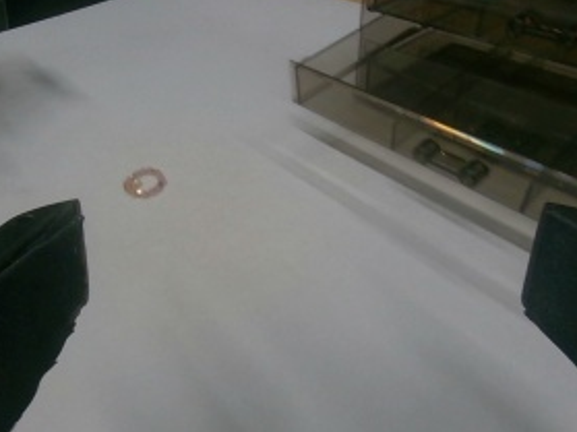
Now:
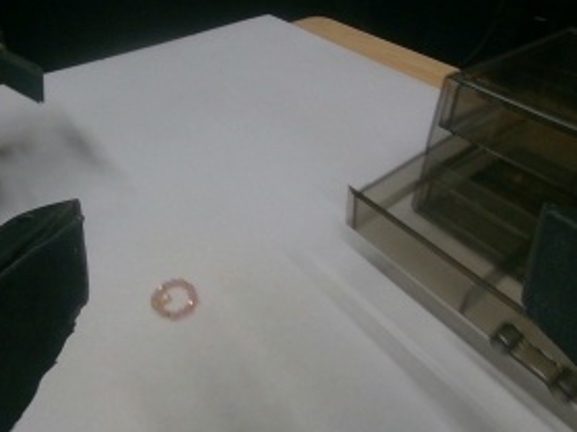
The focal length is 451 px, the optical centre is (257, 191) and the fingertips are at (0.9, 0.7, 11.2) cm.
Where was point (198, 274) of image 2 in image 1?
[164, 162]
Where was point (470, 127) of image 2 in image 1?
[397, 9]
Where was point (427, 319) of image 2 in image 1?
[370, 174]
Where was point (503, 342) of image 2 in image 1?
[423, 152]
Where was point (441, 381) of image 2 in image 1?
[382, 213]
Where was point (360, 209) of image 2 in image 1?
[303, 79]
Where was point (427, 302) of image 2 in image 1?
[370, 163]
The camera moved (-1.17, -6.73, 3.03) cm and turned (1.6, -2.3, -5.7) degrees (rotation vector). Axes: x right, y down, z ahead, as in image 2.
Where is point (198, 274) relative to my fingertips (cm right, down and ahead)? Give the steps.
In image 1: (164, 162)
Lens distortion: small
Without the rotation = (164, 162) rotated by (-1.6, 2.3, 5.7) degrees = (186, 167)
Parallax in y = 167 - 274 = -107 px
Pixels from centre = 167 - 191 = -24 px
Depth = (focal length * move down - pixels from centre * move ahead) / parallax = (451 * (-6.73) - (-24) * 3.03) / (-107) = (-3035.23 - (-72.72)) / (-107) = -2962.51 / (-107) = 27.7 cm
Right of the camera = (x - centre x) * depth / focal length = (198 - 257) * 27.7 / 451 = -3.6 cm
Down from the camera = (y - centre y) * depth / focal length = (274 - 191) * 27.7 / 451 = 5.1 cm
From the fingertips = (right, down, depth) - fingertips = (-3.6, 5.1, 27.7) - (0.9, 0.7, 11.2) = (-4.5, 4.4, 16.5) cm
Would the fingertips close on that exact spot? no
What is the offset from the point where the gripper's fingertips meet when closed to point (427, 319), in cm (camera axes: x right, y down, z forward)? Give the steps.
In image 1: (370, 174)
Lens distortion: small
Without the rotation = (370, 174) rotated by (-1.6, 2.3, 5.7) degrees = (390, 199)
Parallax in y = 199 - 319 = -120 px
Pixels from centre = 199 - 191 = 8 px
Depth = (focal length * move down - pixels from centre * move ahead) / parallax = (451 * (-6.73) - 8 * 3.03) / (-120) = (-3035.23 - 24.24) / (-120) = -3059.47 / (-120) = 25.5 cm
Right of the camera = (x - centre x) * depth / focal length = (427 - 257) * 25.5 / 451 = 9.6 cm
Down from the camera = (y - centre y) * depth / focal length = (319 - 191) * 25.5 / 451 = 7.2 cm
From the fingertips = (right, down, depth) - fingertips = (9.6, 7.2, 25.5) - (0.9, 0.7, 11.2) = (8.7, 6.5, 14.3) cm
Would the fingertips close on that exact spot? no
